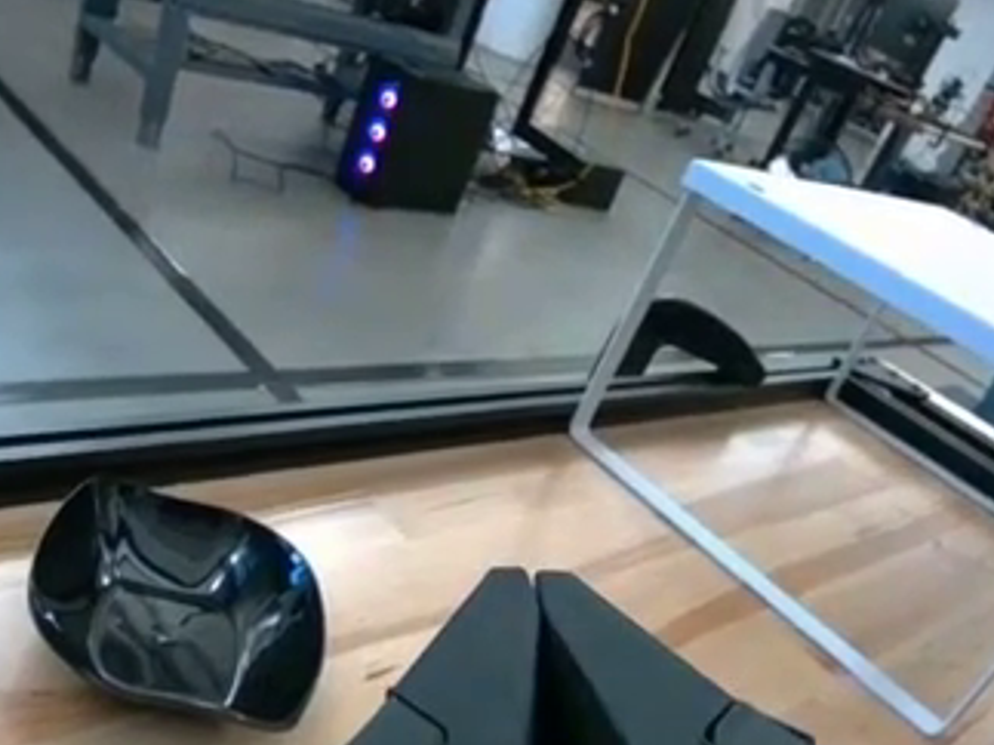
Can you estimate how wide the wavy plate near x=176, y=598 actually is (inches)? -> The estimated width of the wavy plate near x=176, y=598 is 3.3 in.
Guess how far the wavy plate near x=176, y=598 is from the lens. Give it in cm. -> Relative to the camera, the wavy plate near x=176, y=598 sits at a depth of 30.0 cm.
